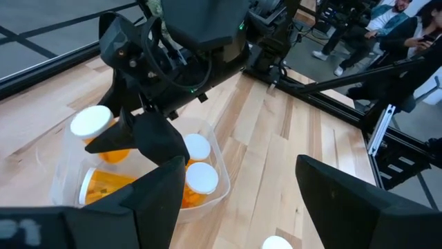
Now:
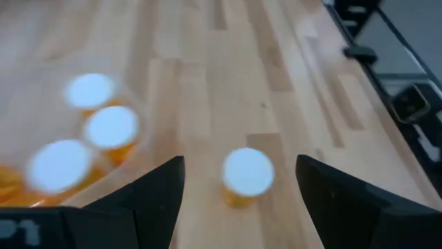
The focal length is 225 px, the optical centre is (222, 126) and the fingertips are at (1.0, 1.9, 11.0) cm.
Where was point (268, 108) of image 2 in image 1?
[300, 214]
